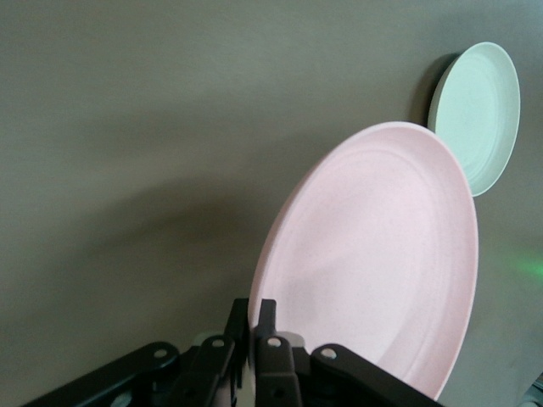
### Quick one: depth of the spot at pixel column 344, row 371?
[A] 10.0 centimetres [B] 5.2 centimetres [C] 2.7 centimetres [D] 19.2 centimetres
[A]

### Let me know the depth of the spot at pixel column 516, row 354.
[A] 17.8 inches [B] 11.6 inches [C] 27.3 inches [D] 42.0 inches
[C]

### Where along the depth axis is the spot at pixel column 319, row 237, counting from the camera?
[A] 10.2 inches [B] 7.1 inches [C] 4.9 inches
[B]

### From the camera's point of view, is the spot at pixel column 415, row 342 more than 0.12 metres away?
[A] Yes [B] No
[A]

